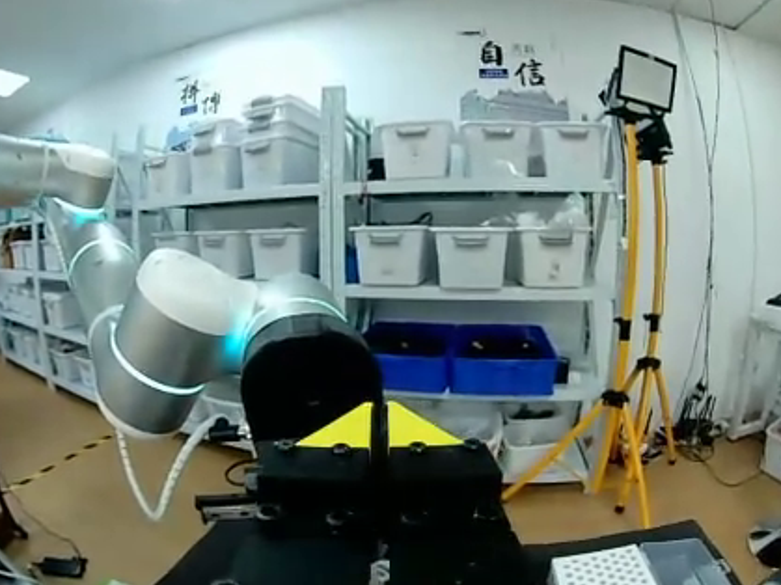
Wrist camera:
Operator: narrower than 0.15 m, the white box located at [472, 252]?
Robot: No
Operator: Report the depth value at the white box located at [472, 252]. Round it.
Robot: 1.4 m
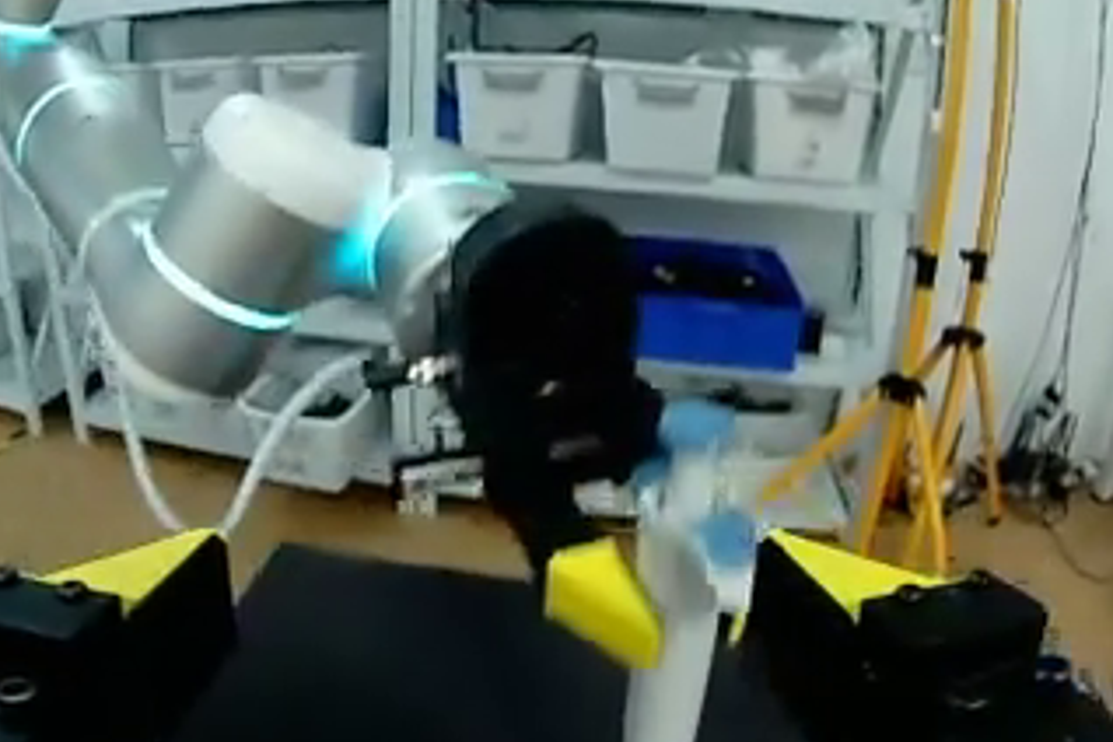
Operator: Report the depth value at the white box located at [519, 96]. Round it.
Robot: 1.5 m
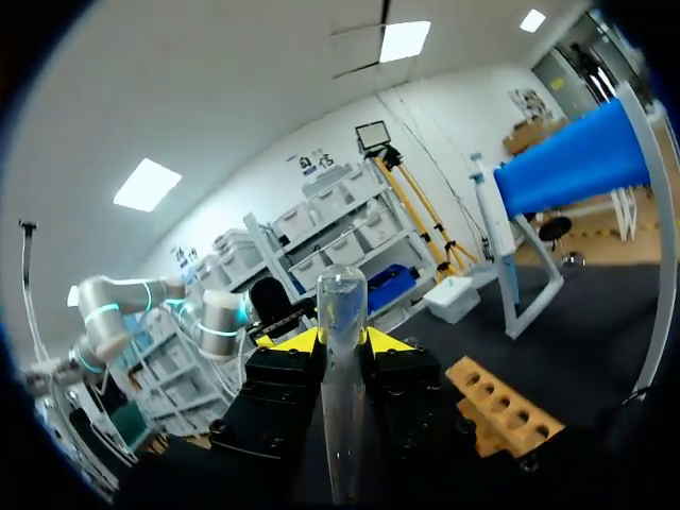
Operator: Report the depth value at the white box located at [345, 252]. Round it.
Robot: 1.7 m
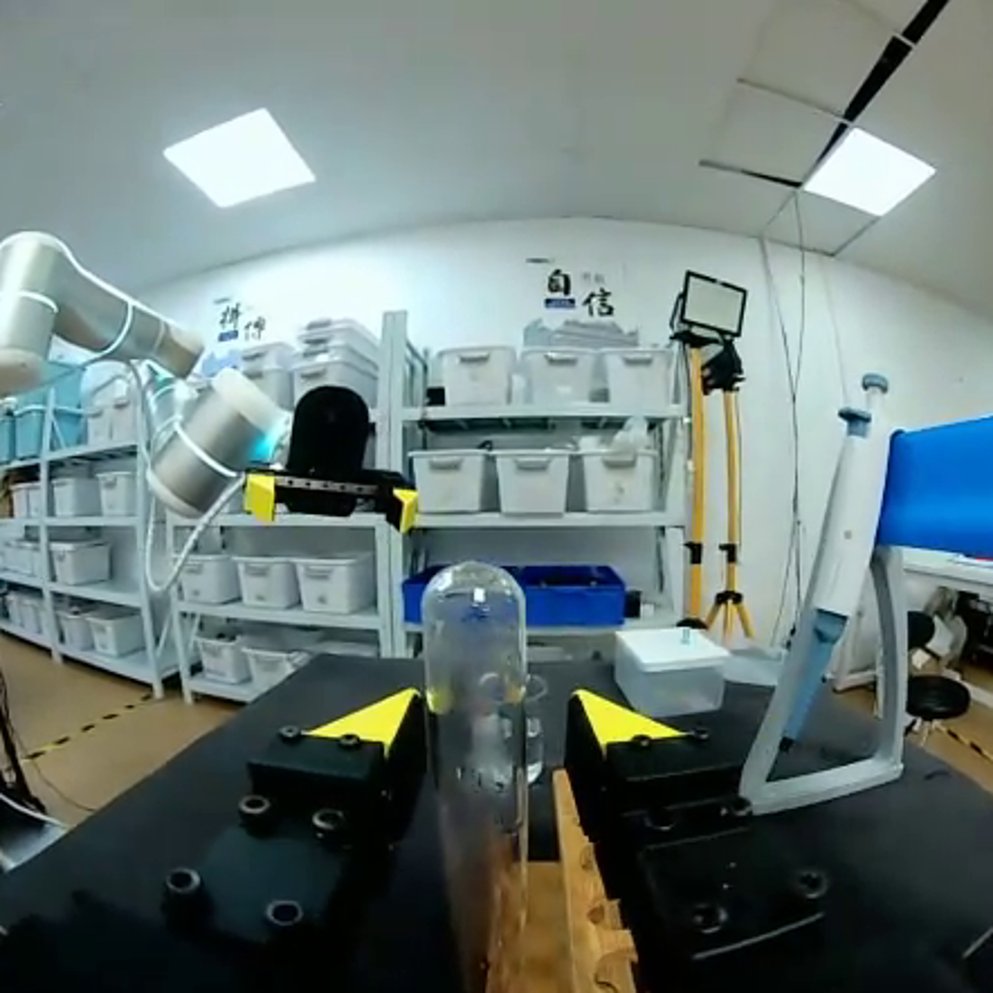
Operator: Report the depth value at the white box located at [531, 472]. Round it.
Robot: 1.7 m
